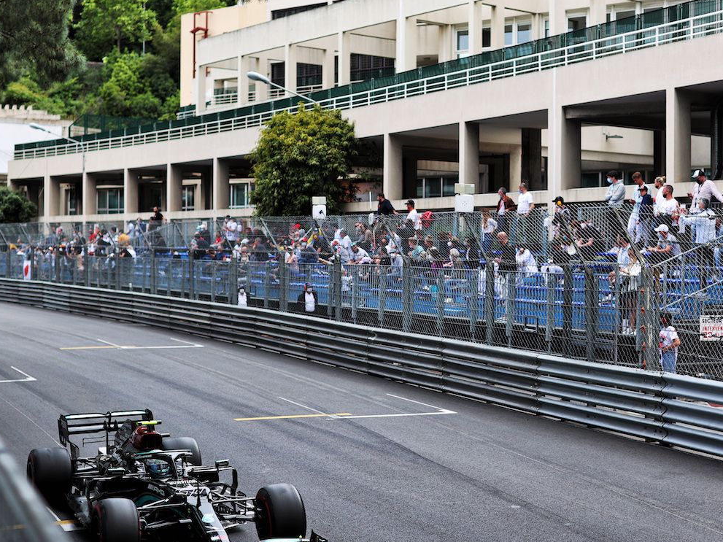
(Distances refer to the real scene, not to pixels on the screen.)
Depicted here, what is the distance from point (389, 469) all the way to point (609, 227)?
554cm

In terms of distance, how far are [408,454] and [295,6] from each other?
4021cm

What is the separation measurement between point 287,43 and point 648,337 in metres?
33.8

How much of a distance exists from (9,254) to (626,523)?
31568mm

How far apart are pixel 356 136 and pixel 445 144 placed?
3.42m

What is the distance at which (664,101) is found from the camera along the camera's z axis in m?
26.1

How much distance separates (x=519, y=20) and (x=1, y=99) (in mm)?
19820

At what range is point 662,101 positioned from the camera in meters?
26.3

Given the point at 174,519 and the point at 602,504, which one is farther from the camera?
the point at 602,504

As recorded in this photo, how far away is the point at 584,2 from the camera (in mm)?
34220

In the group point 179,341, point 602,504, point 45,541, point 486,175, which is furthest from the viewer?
point 486,175

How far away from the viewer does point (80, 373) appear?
16677mm

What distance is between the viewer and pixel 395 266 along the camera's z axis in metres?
17.4

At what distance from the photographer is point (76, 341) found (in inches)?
860

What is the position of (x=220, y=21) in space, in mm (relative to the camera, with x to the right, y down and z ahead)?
(-9297, -16488, 65475)

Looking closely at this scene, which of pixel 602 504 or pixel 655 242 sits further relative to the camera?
pixel 655 242

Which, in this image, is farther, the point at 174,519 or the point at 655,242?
the point at 655,242

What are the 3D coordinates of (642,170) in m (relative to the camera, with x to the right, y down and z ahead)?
(12.31, -4.41, 42.81)

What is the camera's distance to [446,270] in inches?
635

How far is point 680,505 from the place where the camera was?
867 cm

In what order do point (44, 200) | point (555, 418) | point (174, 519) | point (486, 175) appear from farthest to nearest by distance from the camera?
point (44, 200) > point (486, 175) > point (555, 418) > point (174, 519)

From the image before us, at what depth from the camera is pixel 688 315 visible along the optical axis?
11.9 meters

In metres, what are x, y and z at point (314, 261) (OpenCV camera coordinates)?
(-1.00, -0.20, 20.76)
